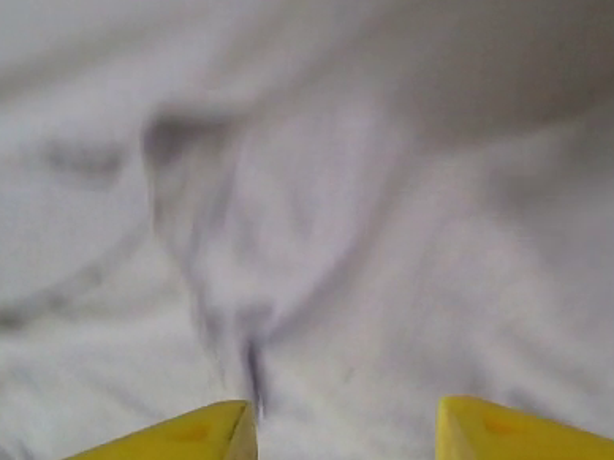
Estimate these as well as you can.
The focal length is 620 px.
1. Distance to the spot at pixel <481, 324> exceeds distance to the spot at pixel <431, 22> by how much?
The front-to-back separation from the spot at pixel <431, 22> back to the spot at pixel <481, 324> is 0.028 m.
2. How far do you reckon the spot at pixel <198, 426> is from the spot at pixel <217, 419>?
From the spot at pixel <198, 426> to the spot at pixel <217, 419> it is 0.003 m.
3. which one closer to camera, the spot at pixel <410, 21> or the spot at pixel <217, 419>?
Between the spot at pixel <410, 21> and the spot at pixel <217, 419>, the one that comes first in depth is the spot at pixel <217, 419>.
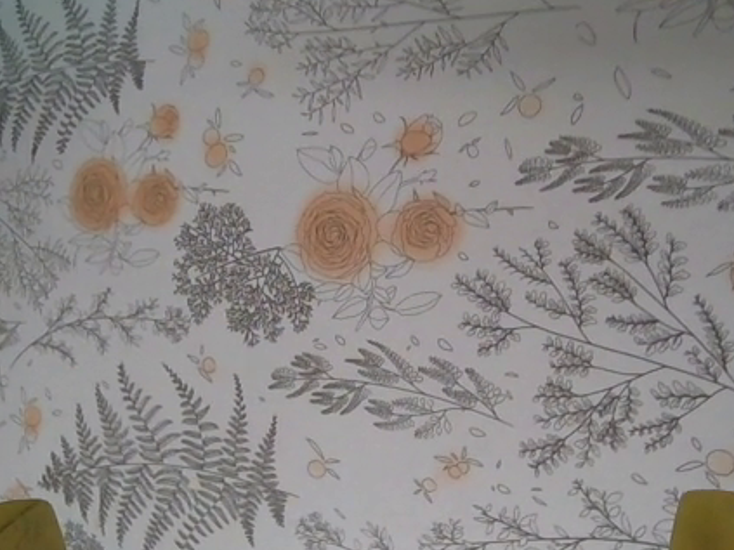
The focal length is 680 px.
4. Distance to the spot at pixel <44, 330> exceeds distance to the spot at pixel <302, 217> by how much?
The front-to-back separation from the spot at pixel <302, 217> back to the spot at pixel <44, 330> is 0.066 m.
5. How far do you reckon the spot at pixel <268, 294> is from the spot at pixel <531, 502>?
From the spot at pixel <268, 294> to the spot at pixel <531, 502> it is 0.144 m.
6. which one closer to camera, the spot at pixel <238, 405> or the spot at pixel <531, 502>?
Between the spot at pixel <238, 405> and the spot at pixel <531, 502>, the one that comes first in depth is the spot at pixel <531, 502>.
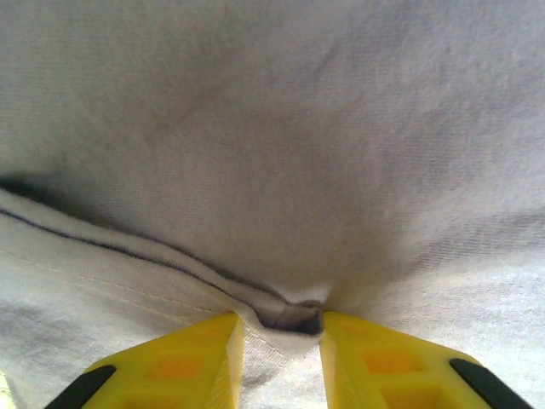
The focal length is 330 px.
7. How far do you reckon the spot at pixel <422, 282> is from the spot at pixel <331, 272>?
From the spot at pixel <422, 282> to the spot at pixel <331, 272> it is 0.023 m.
8. which one closer to camera, the spot at pixel <331, 272> or the spot at pixel <183, 72>?
Between the spot at pixel <331, 272> and the spot at pixel <183, 72>, the one that comes first in depth is the spot at pixel <183, 72>.
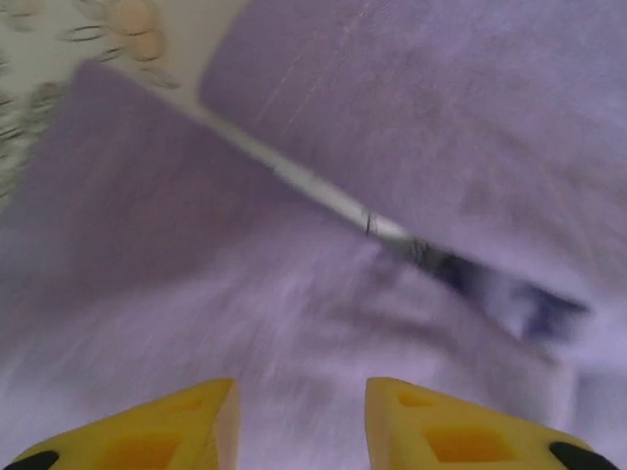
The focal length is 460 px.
9. How far do you reckon the spot at pixel <210, 457> is from the spot at pixel <615, 158>?
From the spot at pixel <210, 457> to the spot at pixel <615, 158> it is 0.139 m.
10. which one closer to camera, the spot at pixel <289, 446> or the spot at pixel <2, 185>?
Between the spot at pixel <289, 446> and the spot at pixel <2, 185>, the one that comes first in depth is the spot at pixel <2, 185>.
